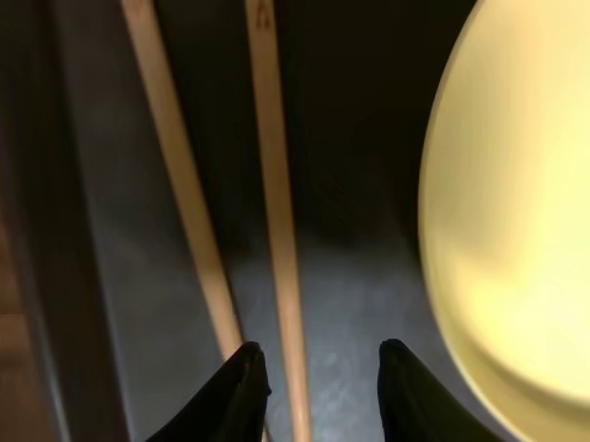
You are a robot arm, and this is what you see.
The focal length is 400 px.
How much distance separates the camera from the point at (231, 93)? 112 millimeters
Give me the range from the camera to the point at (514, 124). 111 millimeters
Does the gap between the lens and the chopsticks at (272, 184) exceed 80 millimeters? yes
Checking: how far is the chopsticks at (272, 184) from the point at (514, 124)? 71 millimeters
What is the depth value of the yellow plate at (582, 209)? 116 millimeters
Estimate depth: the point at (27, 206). 117 millimeters
